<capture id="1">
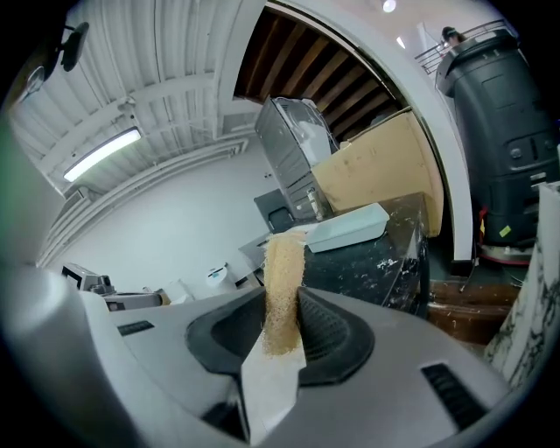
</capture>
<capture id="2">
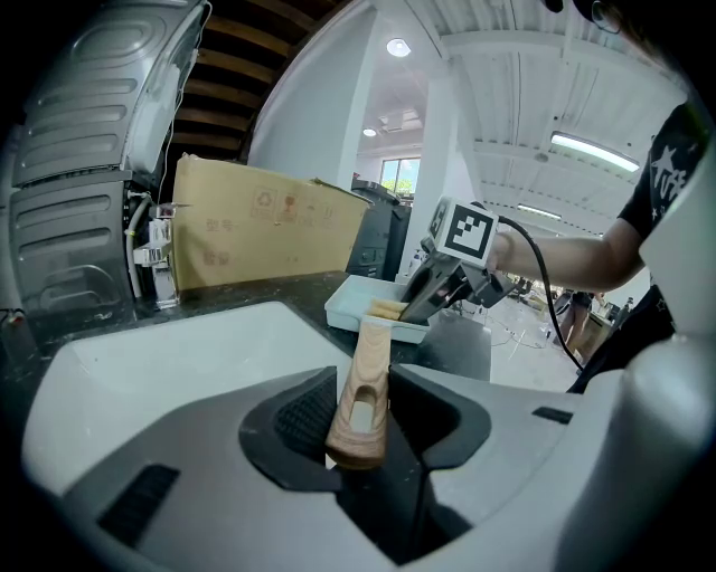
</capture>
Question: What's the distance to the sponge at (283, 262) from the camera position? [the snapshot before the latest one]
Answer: Around 0.11 meters

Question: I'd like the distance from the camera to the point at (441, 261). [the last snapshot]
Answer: Around 0.23 meters

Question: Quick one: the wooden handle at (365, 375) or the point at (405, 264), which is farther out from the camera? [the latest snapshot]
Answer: The point at (405, 264)

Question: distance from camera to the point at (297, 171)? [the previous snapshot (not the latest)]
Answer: Around 1.18 meters

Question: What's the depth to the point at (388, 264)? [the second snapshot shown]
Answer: Around 1.55 meters

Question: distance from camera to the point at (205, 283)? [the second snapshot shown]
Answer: Around 0.31 meters

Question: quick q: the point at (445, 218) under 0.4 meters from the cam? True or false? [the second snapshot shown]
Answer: True

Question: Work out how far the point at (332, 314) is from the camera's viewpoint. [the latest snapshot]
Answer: Around 0.25 meters

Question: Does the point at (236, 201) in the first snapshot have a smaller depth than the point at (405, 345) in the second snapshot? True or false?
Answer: False

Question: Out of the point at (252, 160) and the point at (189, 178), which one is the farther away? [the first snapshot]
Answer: The point at (252, 160)

